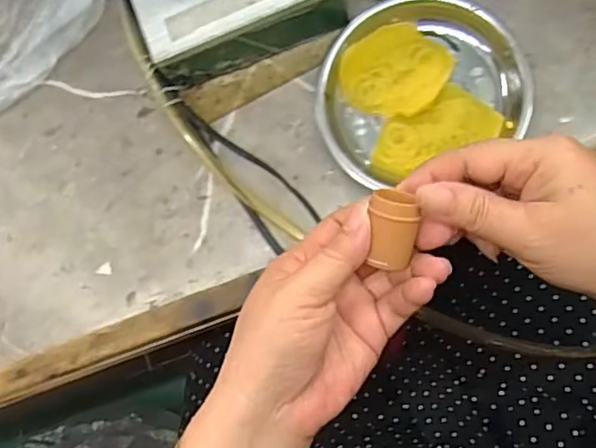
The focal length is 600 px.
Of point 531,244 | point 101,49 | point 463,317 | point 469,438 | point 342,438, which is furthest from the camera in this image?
point 463,317

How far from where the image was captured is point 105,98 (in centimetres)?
43.1

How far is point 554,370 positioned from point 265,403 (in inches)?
10.42

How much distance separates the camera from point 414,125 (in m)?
0.388

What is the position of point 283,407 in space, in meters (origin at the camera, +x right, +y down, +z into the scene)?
(-0.006, 0.083, 0.267)

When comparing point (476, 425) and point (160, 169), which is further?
point (160, 169)

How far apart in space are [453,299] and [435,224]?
22.6 centimetres

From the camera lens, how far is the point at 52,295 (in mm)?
415

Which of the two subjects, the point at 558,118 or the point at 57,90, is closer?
the point at 558,118

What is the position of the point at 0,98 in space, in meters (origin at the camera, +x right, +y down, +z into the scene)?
(-0.202, -0.085, 0.428)

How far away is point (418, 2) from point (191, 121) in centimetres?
16.6

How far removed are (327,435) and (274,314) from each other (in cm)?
18.4

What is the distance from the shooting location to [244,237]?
0.403 m

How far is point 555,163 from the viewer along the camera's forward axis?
0.857ft

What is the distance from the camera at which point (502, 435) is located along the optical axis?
36.9 cm

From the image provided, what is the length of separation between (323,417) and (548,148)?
160 millimetres

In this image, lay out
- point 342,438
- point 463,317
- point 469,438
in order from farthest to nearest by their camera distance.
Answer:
point 463,317
point 342,438
point 469,438

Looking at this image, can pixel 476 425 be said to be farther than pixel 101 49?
No

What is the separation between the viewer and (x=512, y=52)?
1.223ft

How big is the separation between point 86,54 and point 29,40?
0.123 feet

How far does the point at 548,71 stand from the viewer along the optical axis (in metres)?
0.385

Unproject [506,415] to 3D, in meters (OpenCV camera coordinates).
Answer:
(0.141, 0.130, 0.390)

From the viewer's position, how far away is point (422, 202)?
0.276m
